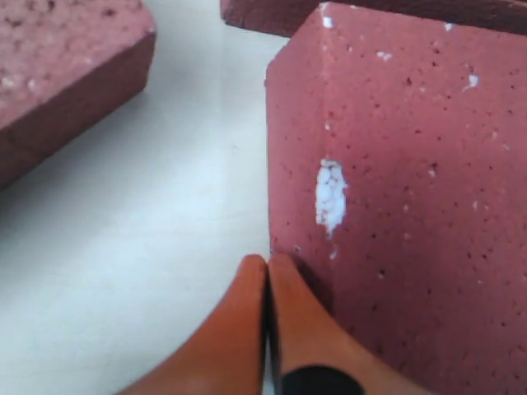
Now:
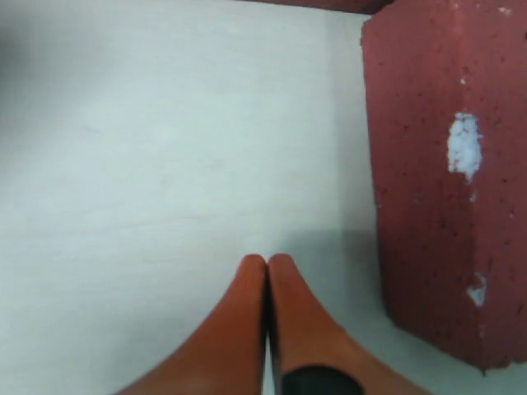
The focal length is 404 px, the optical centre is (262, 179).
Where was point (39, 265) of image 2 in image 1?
[175, 254]
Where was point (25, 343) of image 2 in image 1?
[156, 326]
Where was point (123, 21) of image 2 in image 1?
[260, 52]
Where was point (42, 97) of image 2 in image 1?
[193, 109]
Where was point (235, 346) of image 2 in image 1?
on the gripper
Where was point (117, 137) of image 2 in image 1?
[247, 149]
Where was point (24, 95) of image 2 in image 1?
[179, 105]
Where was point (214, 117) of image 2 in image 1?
hidden
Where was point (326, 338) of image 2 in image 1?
on the gripper
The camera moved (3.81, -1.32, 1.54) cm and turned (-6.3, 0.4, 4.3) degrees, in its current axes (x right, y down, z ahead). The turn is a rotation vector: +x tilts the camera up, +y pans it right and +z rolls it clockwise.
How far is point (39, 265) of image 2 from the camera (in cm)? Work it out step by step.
Same point in image 1: (175, 254)
Lens distortion: small
Without the rotation = (175, 254) rotated by (6.3, -0.4, -4.3) degrees = (178, 215)
Shift in x = 178 - 39 = 139 px
Pixels from centre = 178 - 262 = -84 px
Depth = (focal length · move right - pixels from centre · move ahead) / shift = (404 · 3.81 - (-84) · 1.54) / 139 = (1539.24 - (-129.36)) / 139 = 1668.6 / 139 = 12.0 cm
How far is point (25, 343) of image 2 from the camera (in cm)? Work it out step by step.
Same point in image 1: (156, 326)
Lens distortion: small
Without the rotation = (156, 326) rotated by (6.3, -0.4, -4.3) degrees = (166, 285)
Shift in x = 166 - 25 = 141 px
Pixels from centre = 166 - 262 = -96 px
Depth = (focal length · move right - pixels from centre · move ahead) / shift = (404 · 3.81 - (-96) · 1.54) / 141 = (1539.24 - (-147.84)) / 141 = 1687.08 / 141 = 12.0 cm
